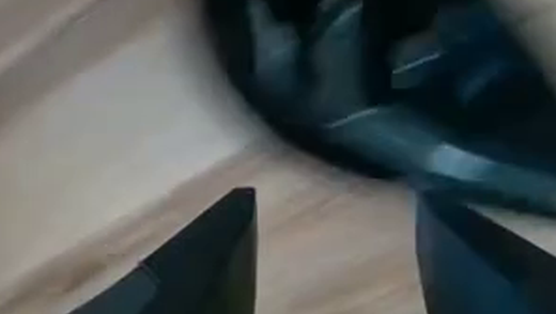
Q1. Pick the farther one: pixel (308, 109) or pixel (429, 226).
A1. Pixel (308, 109) is the more distant one.

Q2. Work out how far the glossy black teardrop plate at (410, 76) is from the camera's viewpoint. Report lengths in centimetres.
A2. It's roughly 11.6 centimeters from the lens.

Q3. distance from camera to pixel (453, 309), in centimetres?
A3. Close to 8.8 centimeters.

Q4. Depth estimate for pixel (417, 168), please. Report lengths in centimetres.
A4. Its depth is about 12.4 centimeters.

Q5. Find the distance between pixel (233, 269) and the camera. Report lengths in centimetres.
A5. Depth: 7.9 centimeters.

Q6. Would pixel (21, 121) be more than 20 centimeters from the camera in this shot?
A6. no

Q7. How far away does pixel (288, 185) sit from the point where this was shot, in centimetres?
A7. Its depth is about 14.1 centimeters.

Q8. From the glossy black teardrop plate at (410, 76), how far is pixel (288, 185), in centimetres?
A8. It's about 4.0 centimeters.

